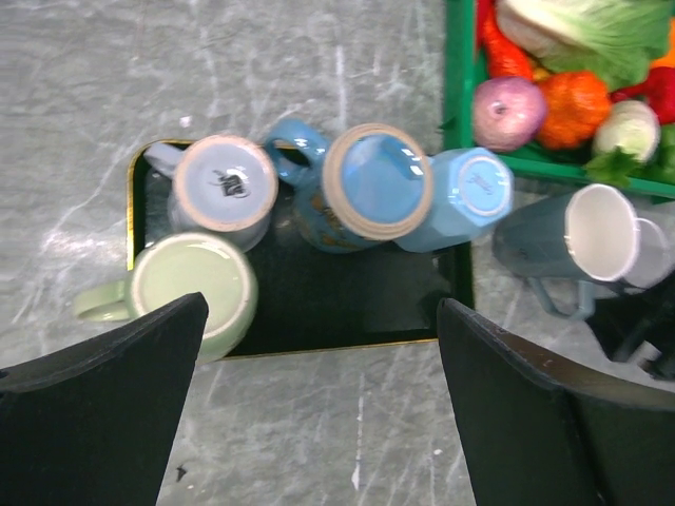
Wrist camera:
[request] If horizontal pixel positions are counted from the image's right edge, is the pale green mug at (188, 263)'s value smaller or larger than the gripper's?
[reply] Larger.
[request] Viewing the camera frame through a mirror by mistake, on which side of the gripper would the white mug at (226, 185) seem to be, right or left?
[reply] Right.
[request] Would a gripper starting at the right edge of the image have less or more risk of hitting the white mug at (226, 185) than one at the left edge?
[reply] Less.
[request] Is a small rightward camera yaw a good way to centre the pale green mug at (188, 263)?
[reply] No.
